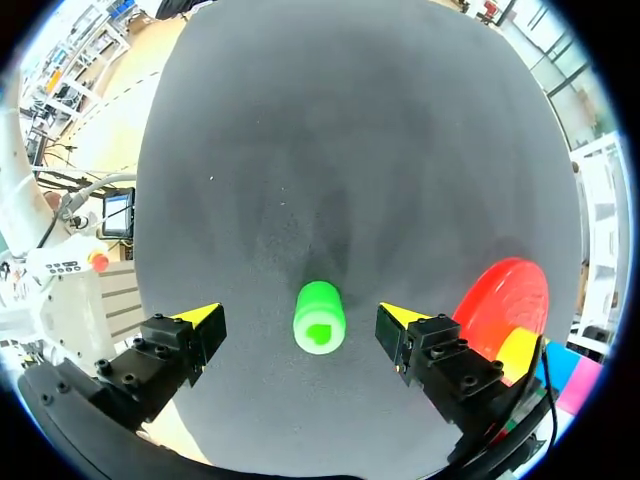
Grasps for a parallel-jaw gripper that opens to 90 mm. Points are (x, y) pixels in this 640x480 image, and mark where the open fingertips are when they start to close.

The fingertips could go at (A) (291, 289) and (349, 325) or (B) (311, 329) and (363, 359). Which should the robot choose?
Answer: A

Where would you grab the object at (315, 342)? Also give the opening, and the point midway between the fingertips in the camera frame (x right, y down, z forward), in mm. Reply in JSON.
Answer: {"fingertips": [[281, 307], [361, 309]], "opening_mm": 44, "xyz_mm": [7, 41, 110]}

